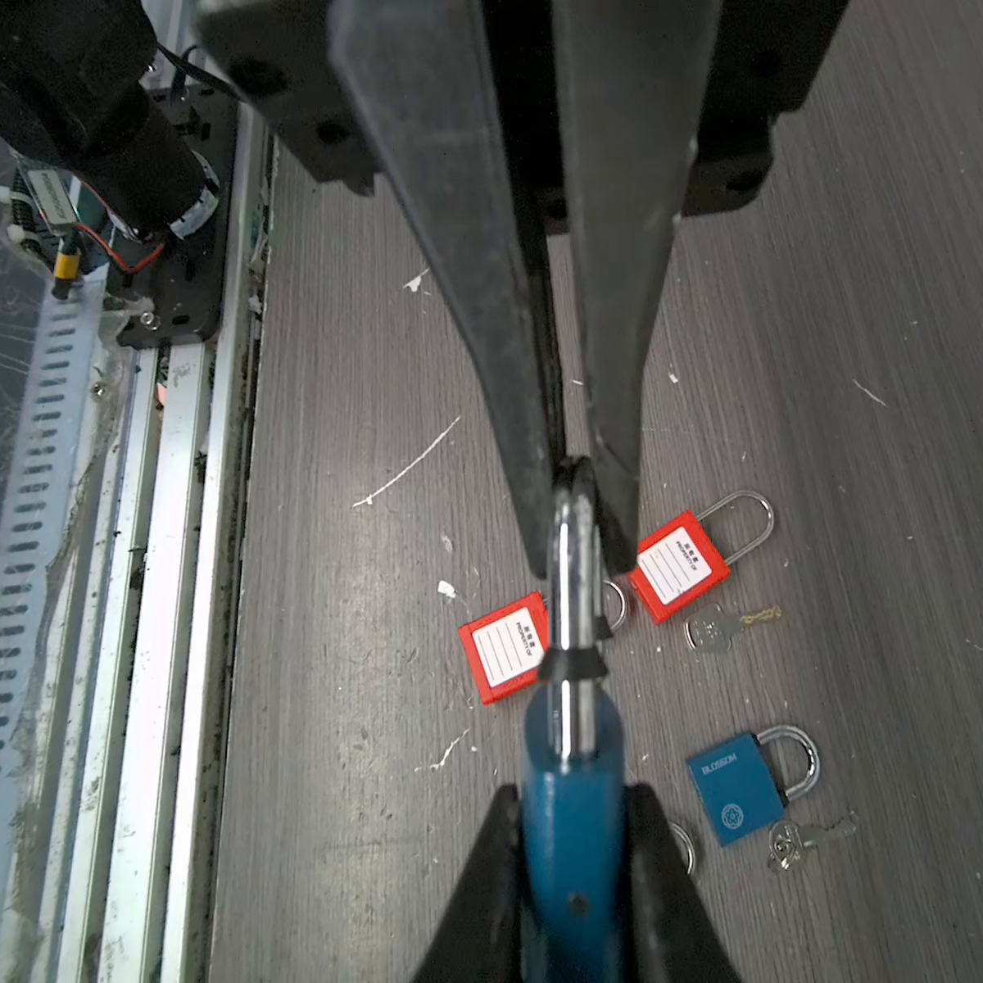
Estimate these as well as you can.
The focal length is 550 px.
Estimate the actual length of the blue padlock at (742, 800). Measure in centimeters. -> Maybe 6.3 cm.
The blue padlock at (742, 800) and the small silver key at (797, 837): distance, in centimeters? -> It's about 3.5 cm.
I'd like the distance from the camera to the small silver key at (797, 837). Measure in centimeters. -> Looks like 26.6 cm.
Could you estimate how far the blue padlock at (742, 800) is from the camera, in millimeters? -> That's 259 mm.
